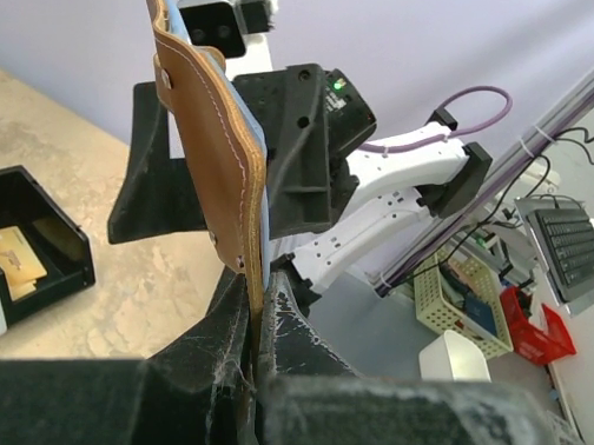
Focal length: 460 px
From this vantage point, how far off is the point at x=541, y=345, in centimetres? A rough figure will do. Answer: Roughly 292 centimetres
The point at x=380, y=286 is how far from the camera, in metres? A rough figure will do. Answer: Roughly 1.00 metres
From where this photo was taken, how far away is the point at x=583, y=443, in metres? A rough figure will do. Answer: Roughly 2.57 metres
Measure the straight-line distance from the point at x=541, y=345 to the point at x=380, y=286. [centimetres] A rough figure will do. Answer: Roughly 244 centimetres
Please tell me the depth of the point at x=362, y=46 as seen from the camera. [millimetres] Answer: Roughly 755 millimetres
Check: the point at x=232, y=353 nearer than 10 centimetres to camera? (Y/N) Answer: Y
